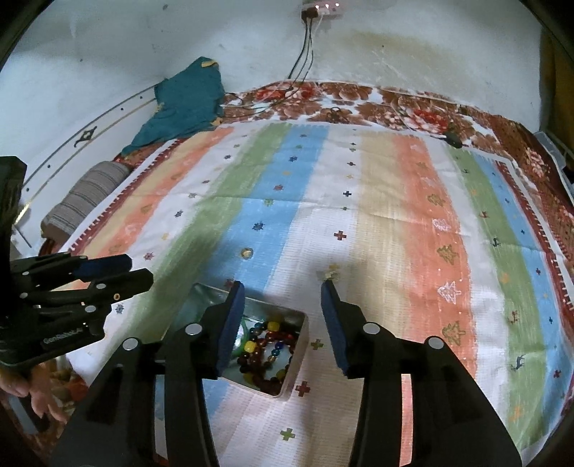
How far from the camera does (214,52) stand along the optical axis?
79.6 cm

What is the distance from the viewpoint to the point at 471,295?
9.46 inches

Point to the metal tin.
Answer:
(300, 350)

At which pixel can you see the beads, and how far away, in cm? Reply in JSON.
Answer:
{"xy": [267, 354], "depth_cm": 23.9}

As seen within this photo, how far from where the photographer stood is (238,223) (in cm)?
39.9

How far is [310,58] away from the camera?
0.737 m

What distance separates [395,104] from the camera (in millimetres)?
668

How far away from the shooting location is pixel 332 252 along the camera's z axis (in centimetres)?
33.0

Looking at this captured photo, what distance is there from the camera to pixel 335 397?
0.190m

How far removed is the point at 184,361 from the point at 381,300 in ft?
0.878

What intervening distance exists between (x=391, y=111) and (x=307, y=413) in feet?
2.922

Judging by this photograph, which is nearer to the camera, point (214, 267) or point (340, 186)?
point (214, 267)

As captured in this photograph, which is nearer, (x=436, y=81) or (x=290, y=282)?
(x=290, y=282)

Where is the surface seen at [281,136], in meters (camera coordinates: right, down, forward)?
(-0.016, -0.297, 0.622)

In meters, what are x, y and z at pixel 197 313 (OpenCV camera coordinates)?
(-0.115, 0.101, 0.257)

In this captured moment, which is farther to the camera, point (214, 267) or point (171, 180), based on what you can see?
point (171, 180)

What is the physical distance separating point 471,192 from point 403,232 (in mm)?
269

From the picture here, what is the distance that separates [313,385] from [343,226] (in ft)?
0.810

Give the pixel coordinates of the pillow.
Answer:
(86, 196)

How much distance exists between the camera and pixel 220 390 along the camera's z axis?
206mm
